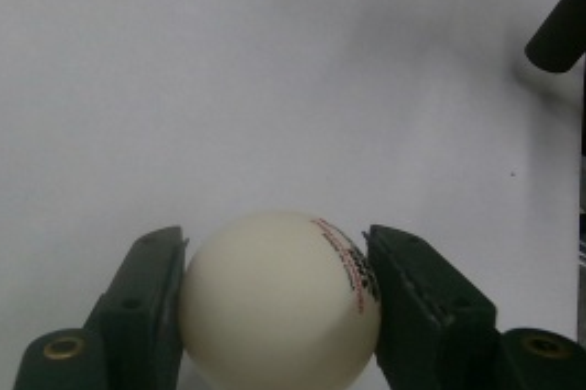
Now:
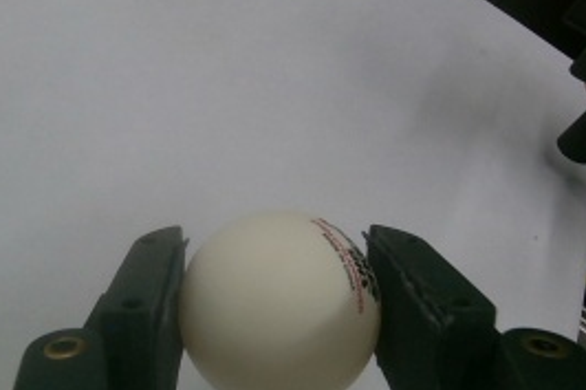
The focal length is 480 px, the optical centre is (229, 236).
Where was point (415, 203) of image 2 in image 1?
[356, 150]
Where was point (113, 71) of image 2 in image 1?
out of view
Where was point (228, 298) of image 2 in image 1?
moved
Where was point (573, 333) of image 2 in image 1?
[572, 286]
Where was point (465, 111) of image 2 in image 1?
[412, 30]
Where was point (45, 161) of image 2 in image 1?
out of view
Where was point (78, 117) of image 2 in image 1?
out of view
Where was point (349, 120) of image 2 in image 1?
[263, 56]
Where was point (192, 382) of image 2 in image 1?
out of view
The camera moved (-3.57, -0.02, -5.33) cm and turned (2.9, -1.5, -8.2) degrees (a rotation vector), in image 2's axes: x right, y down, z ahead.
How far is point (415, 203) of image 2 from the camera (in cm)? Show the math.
In image 1: (356, 150)
Lens distortion: small
With the camera's turn undone = (356, 150) rotated by (-2.9, 1.5, 8.2) degrees = (378, 194)
Shift in x = 378 − 415 = -37 px
Pixels from centre = 378 − 229 = 149 px
Depth = (focal length × move right − pixels from centre × move ahead) ÷ shift = (480 × (-3.57) − 149 × (-5.33)) ÷ (-37) = (-1713.6 − (-794.17)) ÷ (-37) = -919.43 ÷ (-37) = 24.8 cm
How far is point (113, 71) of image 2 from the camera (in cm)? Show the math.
In image 1: out of view, so can't triangulate
Estimated depth ≈ 22.6 cm
